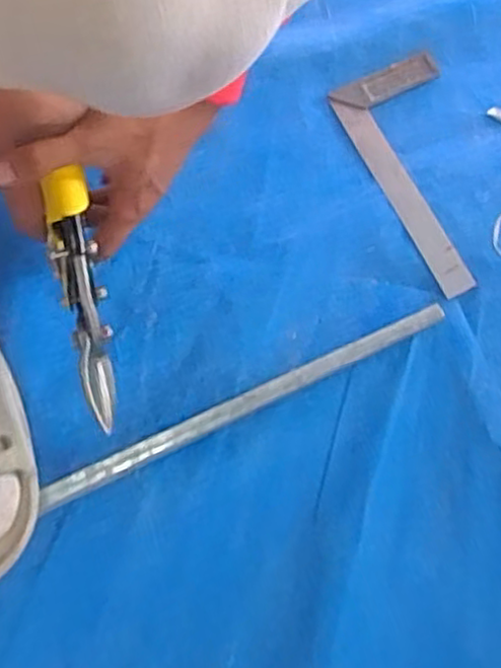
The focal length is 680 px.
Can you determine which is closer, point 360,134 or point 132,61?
point 132,61

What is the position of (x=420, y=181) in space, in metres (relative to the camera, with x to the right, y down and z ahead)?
(0.141, -0.126, 0.536)

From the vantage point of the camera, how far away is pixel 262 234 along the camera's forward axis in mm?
536

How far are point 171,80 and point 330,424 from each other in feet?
1.091

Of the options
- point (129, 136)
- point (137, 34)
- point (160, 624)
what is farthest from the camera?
point (160, 624)

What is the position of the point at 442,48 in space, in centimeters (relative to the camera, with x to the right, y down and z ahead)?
(17.2, -25.6, 55.4)

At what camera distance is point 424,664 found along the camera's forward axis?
1.554 feet

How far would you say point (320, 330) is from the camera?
0.517 meters

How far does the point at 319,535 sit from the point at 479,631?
0.381 ft

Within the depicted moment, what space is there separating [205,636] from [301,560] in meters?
0.072

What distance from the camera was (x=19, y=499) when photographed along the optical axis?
1.522 feet

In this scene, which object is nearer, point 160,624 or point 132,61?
point 132,61

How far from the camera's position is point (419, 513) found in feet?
1.613

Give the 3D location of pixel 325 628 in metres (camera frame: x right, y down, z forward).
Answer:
(0.052, 0.176, 0.478)

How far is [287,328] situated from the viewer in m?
0.518

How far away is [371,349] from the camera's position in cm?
48.7

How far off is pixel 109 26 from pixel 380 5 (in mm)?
465

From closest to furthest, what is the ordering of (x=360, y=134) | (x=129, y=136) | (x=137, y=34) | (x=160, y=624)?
(x=137, y=34), (x=129, y=136), (x=160, y=624), (x=360, y=134)

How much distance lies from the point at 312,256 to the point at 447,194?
123 millimetres

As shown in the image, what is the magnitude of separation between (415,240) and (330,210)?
0.239ft

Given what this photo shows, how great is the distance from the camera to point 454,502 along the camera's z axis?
489 millimetres

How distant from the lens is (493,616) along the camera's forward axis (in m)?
0.474
